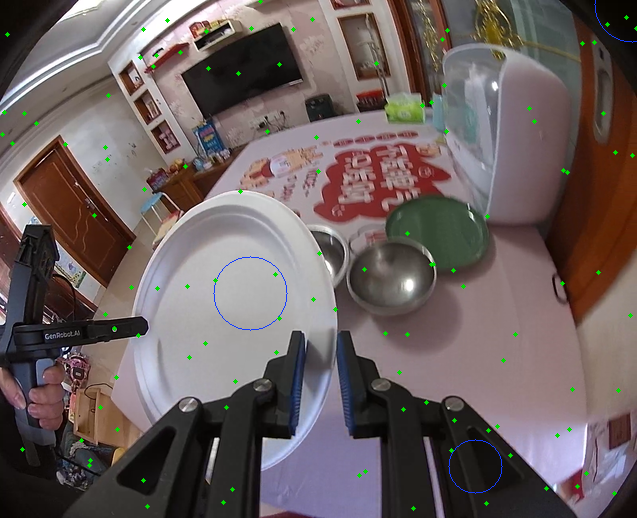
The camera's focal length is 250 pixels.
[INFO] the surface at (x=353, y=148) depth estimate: 63.8 cm
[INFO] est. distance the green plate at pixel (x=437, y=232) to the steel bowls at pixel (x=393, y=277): 13.2 cm
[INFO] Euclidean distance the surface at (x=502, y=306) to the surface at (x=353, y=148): 57.6 cm
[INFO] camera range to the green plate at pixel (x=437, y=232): 36.4 cm
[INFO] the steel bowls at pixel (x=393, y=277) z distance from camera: 31.1 cm
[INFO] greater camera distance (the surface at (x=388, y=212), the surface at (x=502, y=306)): the surface at (x=388, y=212)
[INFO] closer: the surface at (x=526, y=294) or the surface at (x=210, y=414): the surface at (x=210, y=414)
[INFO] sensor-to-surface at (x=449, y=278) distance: 31.5 cm
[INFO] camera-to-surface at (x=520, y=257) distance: 28.9 cm
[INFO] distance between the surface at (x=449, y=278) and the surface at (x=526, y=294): 12.8 cm
